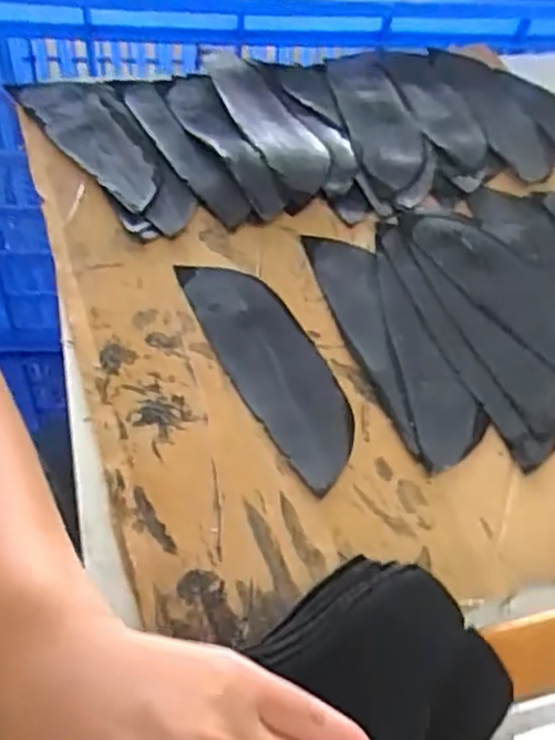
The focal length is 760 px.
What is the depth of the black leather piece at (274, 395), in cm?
39.9
